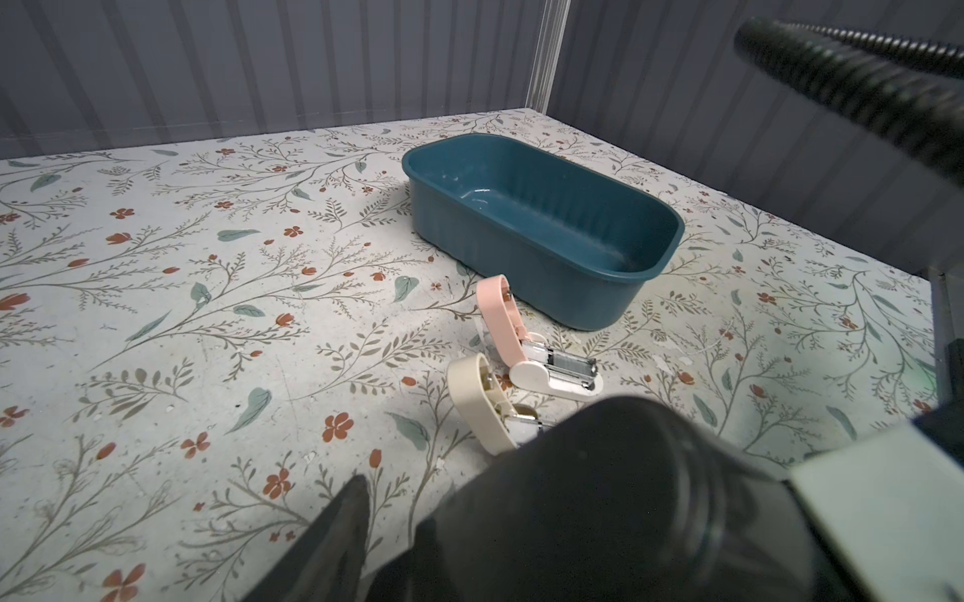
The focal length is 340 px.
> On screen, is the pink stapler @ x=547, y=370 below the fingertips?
no
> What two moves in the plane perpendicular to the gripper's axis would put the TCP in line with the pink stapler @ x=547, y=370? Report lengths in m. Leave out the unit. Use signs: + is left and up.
[-0.044, -0.048]
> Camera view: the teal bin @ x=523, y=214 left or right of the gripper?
right
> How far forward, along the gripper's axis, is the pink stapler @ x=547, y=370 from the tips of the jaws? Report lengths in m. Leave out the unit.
0.114
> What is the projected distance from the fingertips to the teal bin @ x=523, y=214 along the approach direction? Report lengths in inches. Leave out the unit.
13.3
